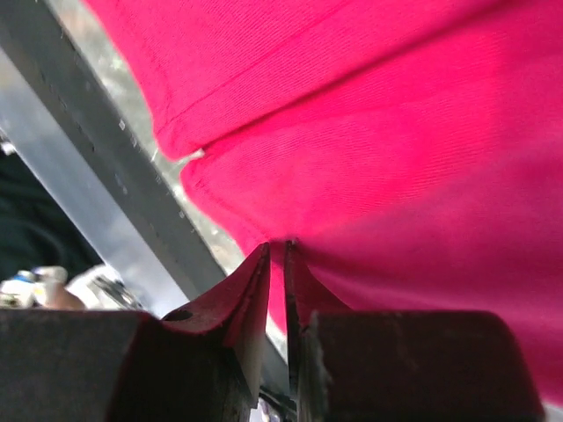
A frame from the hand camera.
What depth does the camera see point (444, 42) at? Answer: Around 70 mm.
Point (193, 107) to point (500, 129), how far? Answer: About 96 mm, straight-line.
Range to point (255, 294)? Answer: 111 mm from the camera.
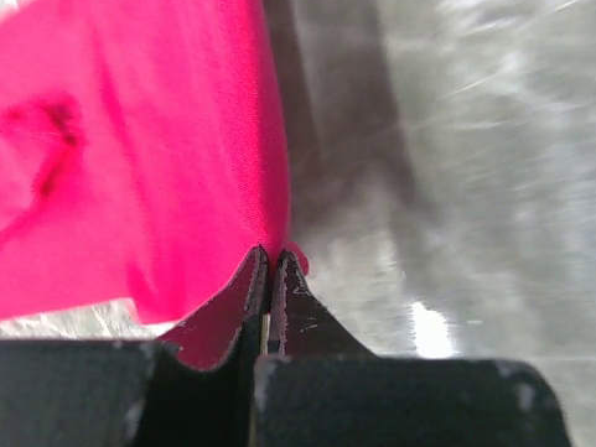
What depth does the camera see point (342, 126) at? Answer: Around 233 mm.
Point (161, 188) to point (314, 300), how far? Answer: About 183 mm, straight-line.
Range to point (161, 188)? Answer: 265 mm from the camera.
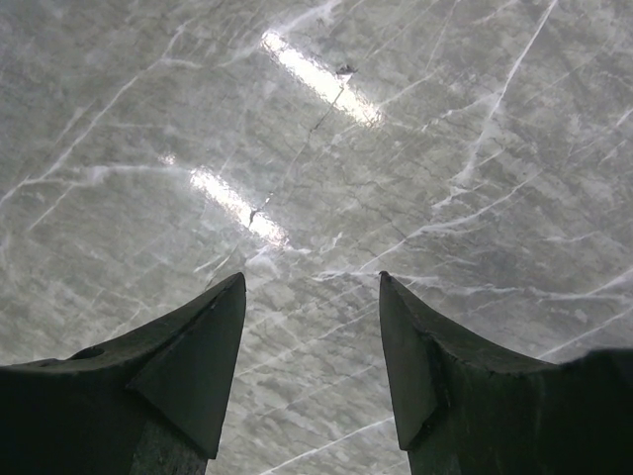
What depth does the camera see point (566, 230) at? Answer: Around 226 mm.
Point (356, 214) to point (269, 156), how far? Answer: About 68 mm, straight-line.
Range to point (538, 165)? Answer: 223 mm from the camera.
